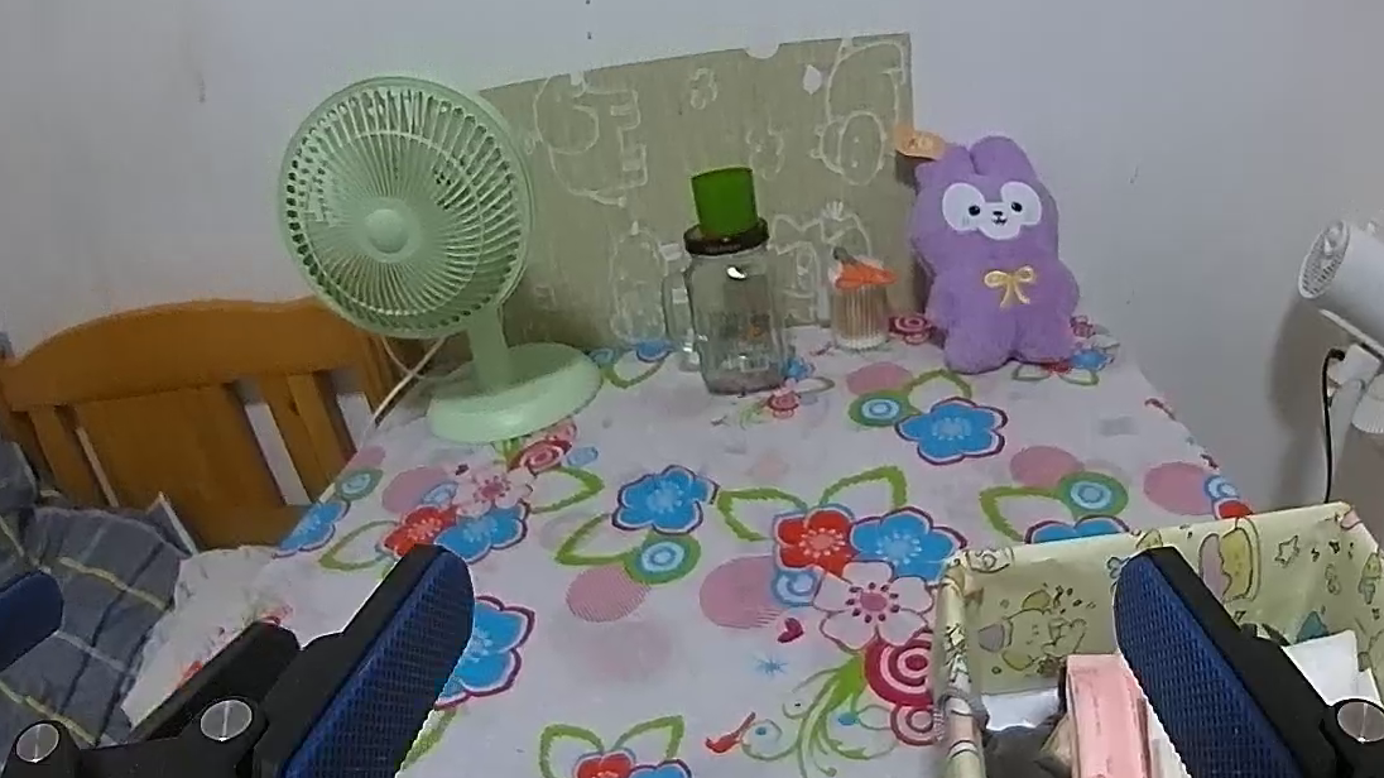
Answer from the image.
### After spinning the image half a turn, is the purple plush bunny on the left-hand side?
Yes.

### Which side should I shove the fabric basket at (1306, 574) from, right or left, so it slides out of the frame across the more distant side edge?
Right.

